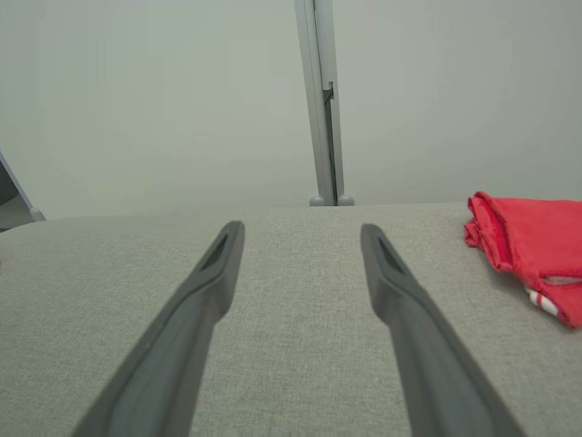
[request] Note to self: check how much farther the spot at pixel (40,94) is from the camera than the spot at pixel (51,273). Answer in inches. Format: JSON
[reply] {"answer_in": 15.9}
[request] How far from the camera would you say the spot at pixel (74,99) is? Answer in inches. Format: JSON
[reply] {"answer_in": 30.0}
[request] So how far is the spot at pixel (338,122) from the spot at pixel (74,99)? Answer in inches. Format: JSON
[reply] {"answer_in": 26.6}
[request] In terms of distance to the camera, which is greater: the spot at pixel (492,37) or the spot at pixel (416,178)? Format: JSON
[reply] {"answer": "spot at pixel (416,178)"}
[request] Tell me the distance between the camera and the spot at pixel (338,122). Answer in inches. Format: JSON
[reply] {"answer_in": 24.9}
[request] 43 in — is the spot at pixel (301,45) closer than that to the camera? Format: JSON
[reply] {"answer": true}
